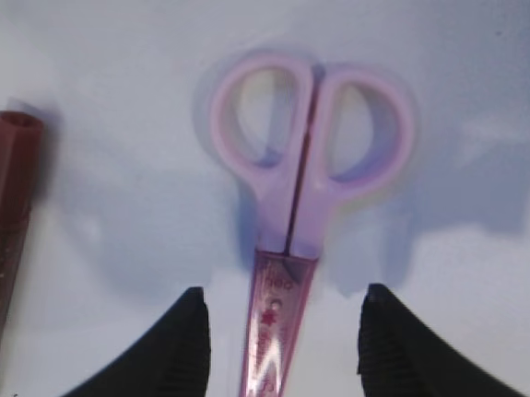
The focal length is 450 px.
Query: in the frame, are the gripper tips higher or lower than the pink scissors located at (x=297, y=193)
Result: Lower.
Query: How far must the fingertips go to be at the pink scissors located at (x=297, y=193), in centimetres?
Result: 2.9 cm.
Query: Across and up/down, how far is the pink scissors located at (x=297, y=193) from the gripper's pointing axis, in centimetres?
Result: Right by 0.5 cm, then up by 2.4 cm.
